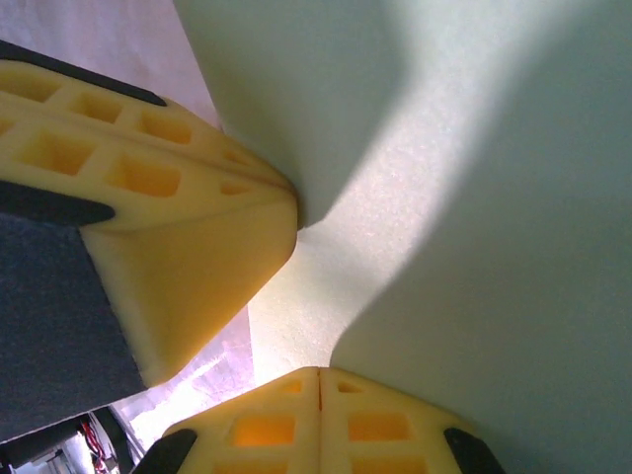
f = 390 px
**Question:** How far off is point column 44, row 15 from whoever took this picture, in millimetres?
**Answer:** Around 152 millimetres.

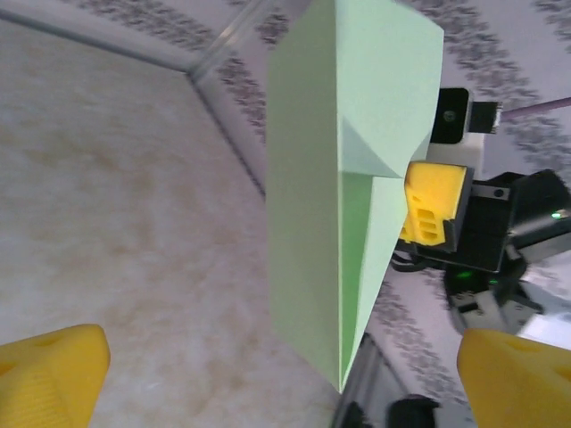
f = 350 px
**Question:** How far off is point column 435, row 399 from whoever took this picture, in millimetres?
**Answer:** Around 747 millimetres.

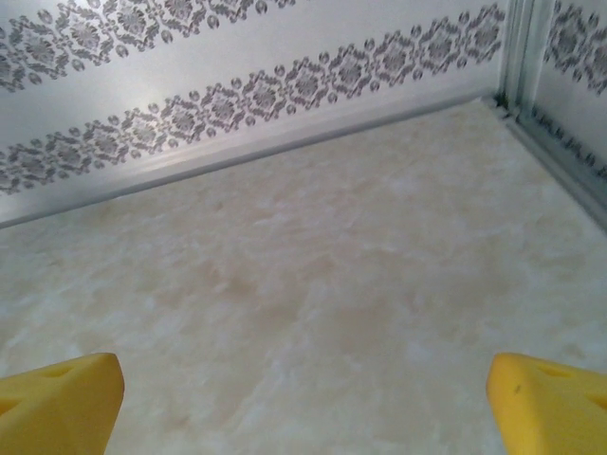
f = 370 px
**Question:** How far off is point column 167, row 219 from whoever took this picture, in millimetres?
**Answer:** Around 490 millimetres.

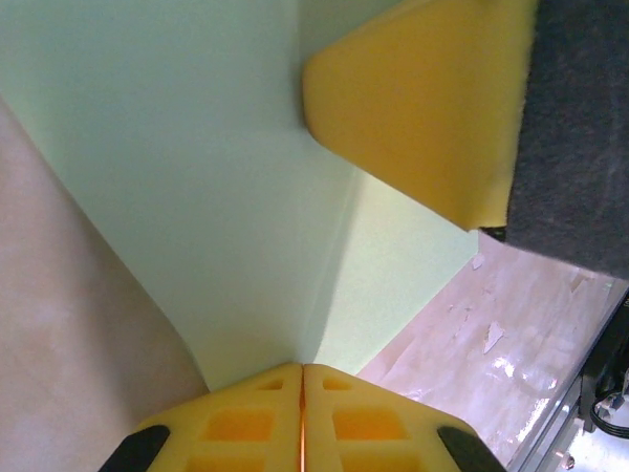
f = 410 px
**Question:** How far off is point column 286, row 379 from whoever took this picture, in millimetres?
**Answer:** Around 82 millimetres.

